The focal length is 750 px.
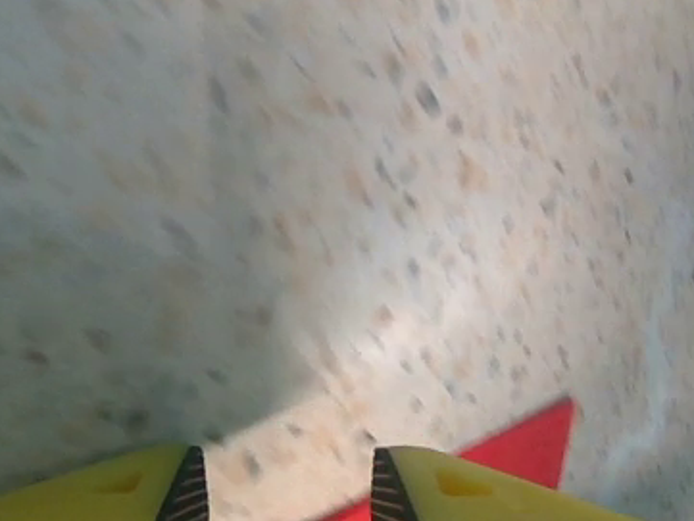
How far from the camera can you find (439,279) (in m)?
0.12

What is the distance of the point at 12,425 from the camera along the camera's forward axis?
7.7 centimetres

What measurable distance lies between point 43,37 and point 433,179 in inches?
2.44

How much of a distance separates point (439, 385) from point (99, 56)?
8.0cm

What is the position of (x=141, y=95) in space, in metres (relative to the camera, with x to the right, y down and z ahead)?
(-0.022, -0.018, 0.077)

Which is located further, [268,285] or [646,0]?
[646,0]

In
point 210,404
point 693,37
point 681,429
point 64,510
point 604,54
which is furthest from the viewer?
point 681,429

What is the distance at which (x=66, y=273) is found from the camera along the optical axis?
0.251 ft

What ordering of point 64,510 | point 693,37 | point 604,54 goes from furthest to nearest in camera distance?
point 693,37
point 604,54
point 64,510

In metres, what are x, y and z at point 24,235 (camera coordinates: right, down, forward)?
(-0.032, -0.002, 0.072)

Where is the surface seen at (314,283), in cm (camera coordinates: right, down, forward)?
(-0.5, 0.3, 10.2)

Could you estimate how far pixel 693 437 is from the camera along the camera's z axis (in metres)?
0.22

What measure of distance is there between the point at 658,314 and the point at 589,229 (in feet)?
0.15

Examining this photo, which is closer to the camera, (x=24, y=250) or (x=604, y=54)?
(x=24, y=250)

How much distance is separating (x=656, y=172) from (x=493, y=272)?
2.19 inches

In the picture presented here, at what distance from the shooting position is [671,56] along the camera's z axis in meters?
0.15

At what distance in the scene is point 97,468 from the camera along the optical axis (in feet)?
0.26

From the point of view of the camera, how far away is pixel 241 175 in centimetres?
8.9

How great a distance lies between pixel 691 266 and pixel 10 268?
0.16m

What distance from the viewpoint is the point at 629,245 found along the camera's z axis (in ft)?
0.53

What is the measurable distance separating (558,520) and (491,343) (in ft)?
0.21

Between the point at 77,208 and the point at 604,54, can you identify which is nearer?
the point at 77,208

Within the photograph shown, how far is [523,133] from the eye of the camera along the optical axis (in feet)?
0.41
